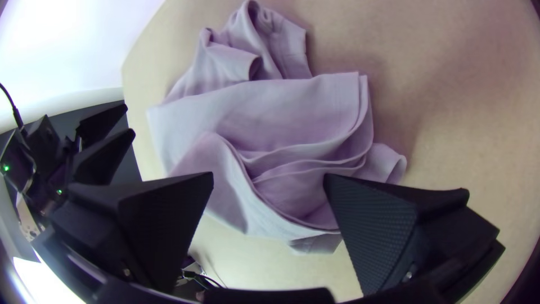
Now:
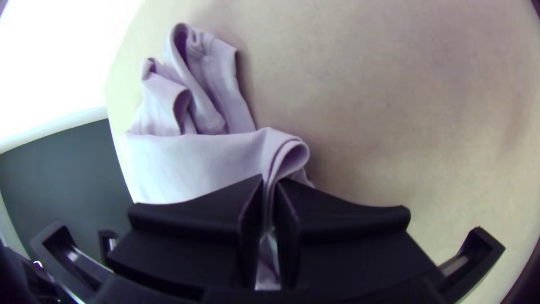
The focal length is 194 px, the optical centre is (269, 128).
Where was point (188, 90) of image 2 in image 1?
[260, 59]
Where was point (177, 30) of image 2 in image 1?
[248, 6]
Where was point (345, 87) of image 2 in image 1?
[399, 73]
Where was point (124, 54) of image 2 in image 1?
[152, 32]
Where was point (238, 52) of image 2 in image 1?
[307, 34]
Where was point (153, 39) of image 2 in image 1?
[197, 16]
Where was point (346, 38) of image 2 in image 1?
[401, 36]
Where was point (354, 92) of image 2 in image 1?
[405, 77]
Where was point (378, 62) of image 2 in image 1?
[423, 57]
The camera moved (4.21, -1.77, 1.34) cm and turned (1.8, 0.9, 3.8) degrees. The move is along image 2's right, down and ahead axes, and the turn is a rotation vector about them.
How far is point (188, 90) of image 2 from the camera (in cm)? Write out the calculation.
In image 1: (260, 59)
Lens distortion: too large to triangulate
Depth by eye ≈ 12.1 cm
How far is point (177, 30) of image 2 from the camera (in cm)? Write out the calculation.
In image 1: (248, 6)
Lens distortion: too large to triangulate
Depth by eye ≈ 11.4 cm
